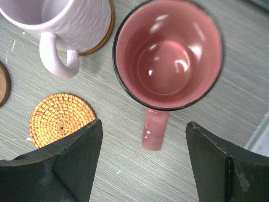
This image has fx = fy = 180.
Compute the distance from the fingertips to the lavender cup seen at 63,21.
Roughly 13 centimetres.

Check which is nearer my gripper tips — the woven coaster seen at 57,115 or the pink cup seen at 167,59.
The pink cup.

